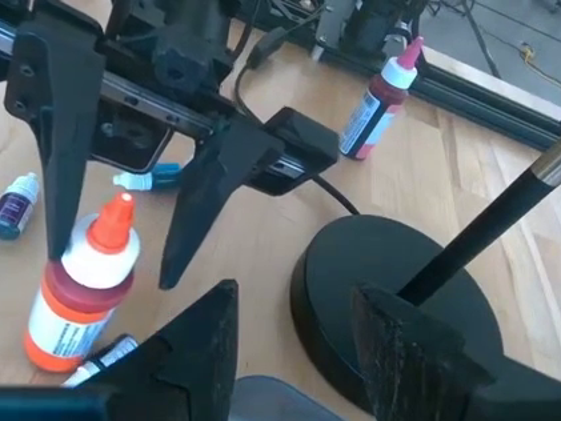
Prompt: Please estimate how far the orange-tipped bottle seen at [85, 284] lies ahead of the gripper tips along its pointing axis. Give it in cm. Tell me briefly.
Response: 5.2 centimeters.

Prompt: In the direction the gripper is pointing, how far off is the pink cap seen at [408, 57]? Give it in cm. Tell me briefly.
Response: Estimated 29.0 centimeters.

Prompt: Gripper pointing at the orange-tipped bottle seen at [85, 284] with under 4.7 centimeters of offset from its axis? (Y/N)
Response: N

Prompt: Relative to the gripper's current aim, how far over and up or down is the pink cap seen at [408, 57]? Give it in cm. Tell me briefly.
Response: It needs 11.7 centimeters right and 6.9 centimeters up.

